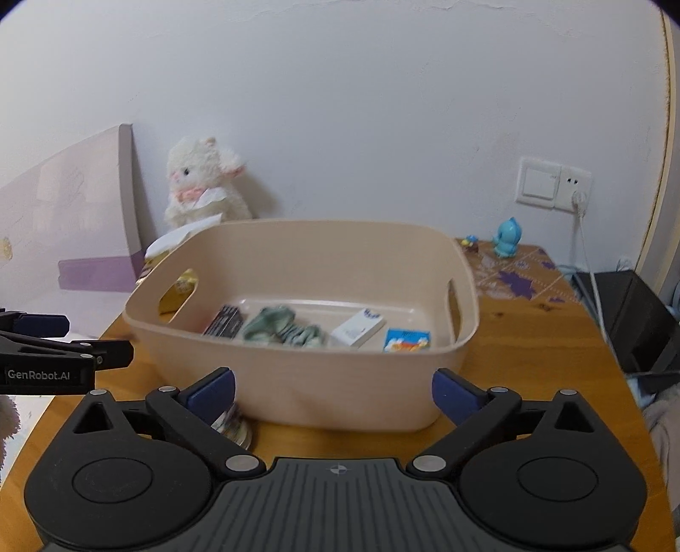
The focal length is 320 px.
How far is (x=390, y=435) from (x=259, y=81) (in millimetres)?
585

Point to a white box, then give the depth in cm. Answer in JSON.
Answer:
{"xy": [357, 327], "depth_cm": 36.5}

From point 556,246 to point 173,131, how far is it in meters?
0.85

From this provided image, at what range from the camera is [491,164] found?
1.637ft

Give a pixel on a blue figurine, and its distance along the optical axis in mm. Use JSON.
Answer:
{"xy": [505, 237], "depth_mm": 510}

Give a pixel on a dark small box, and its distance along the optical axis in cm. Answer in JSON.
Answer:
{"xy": [224, 321], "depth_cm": 36.9}

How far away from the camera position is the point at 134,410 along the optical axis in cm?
7.5

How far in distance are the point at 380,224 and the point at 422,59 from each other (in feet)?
1.10

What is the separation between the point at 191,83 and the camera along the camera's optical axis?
1.524 ft

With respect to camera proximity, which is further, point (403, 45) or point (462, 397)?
point (403, 45)

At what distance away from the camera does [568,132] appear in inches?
16.75

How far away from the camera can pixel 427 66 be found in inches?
16.37

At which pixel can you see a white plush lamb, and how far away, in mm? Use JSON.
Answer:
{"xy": [203, 182], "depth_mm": 480}

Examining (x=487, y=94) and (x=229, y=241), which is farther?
(x=487, y=94)

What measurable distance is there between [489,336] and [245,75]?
58.8 cm

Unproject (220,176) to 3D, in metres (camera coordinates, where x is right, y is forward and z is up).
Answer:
(-0.208, 0.491, 0.211)

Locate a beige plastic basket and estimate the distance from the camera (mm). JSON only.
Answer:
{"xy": [340, 394], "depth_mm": 223}

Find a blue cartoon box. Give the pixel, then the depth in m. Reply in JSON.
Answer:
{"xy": [406, 341], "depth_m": 0.333}

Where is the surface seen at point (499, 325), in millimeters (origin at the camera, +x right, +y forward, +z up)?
(209, 382, -36)

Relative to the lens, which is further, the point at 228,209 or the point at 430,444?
the point at 228,209

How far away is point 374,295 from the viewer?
40.3cm

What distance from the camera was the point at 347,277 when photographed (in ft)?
1.30

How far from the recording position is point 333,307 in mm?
411
